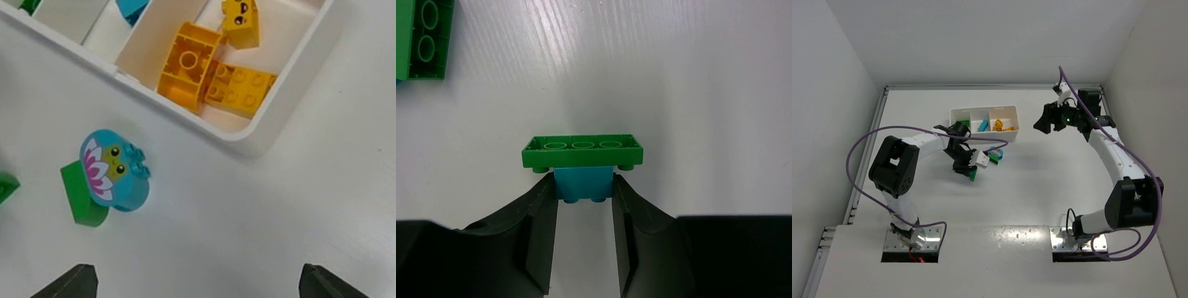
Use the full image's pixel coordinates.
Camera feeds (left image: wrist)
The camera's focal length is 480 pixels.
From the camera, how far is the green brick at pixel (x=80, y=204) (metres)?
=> About 0.373 metres.
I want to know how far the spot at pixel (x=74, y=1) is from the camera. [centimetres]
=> 41.2 centimetres, roughly.
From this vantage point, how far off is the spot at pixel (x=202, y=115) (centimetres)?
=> The camera is 39.1 centimetres from the spot at pixel (x=202, y=115).
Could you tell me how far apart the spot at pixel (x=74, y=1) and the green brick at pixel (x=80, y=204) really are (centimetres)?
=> Straight line: 16.8 centimetres.
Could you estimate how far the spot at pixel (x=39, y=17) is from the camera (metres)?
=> 0.388 metres.
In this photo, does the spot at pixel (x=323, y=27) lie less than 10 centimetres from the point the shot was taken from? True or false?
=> false
